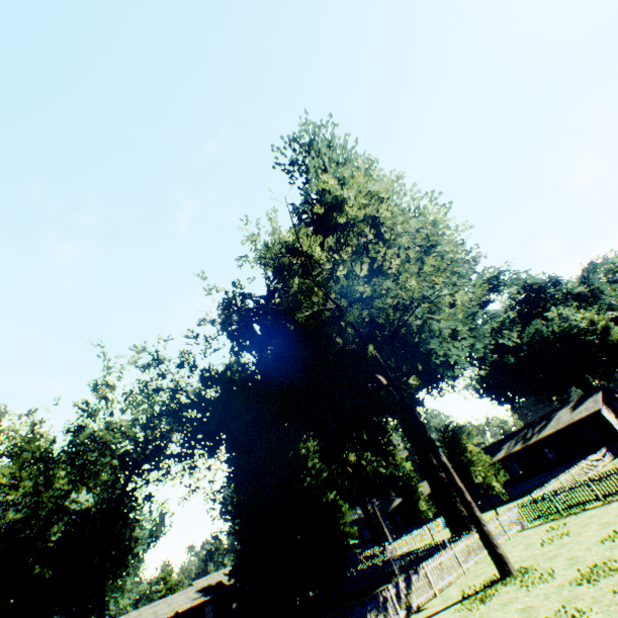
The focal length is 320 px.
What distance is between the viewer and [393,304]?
54.6 ft

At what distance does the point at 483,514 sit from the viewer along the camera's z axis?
38.4 metres

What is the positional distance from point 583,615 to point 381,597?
28.9 feet

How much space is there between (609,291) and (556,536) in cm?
5379

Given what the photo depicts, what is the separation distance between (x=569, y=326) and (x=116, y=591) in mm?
73458

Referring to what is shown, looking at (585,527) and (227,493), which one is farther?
(227,493)

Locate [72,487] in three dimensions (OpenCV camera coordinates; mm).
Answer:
(-22760, 17125, 31575)

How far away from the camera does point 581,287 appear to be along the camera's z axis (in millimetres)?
54263

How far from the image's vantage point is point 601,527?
45.5ft

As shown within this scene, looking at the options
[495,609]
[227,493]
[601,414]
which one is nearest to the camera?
[495,609]

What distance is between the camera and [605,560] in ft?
34.3

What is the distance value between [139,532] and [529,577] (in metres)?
45.5

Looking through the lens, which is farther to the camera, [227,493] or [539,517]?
[227,493]

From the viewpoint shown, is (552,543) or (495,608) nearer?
(495,608)

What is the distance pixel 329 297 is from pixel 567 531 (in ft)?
53.6

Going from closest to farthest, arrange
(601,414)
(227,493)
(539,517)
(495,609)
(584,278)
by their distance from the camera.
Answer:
(495,609) → (539,517) → (601,414) → (584,278) → (227,493)

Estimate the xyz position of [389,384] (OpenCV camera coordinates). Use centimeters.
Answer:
(446, 415, 1768)

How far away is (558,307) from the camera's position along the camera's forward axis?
51925 millimetres

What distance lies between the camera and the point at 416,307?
721 inches

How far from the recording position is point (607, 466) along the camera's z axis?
2972cm

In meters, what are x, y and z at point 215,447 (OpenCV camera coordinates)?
(-6.54, 9.76, 22.94)

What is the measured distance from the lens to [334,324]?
54.9ft

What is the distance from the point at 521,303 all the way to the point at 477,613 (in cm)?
5949
